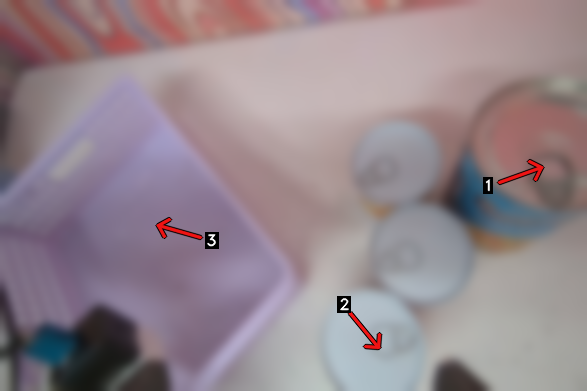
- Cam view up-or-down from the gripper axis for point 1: up
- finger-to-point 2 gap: 5.4 inches
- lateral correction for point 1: right
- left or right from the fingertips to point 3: left
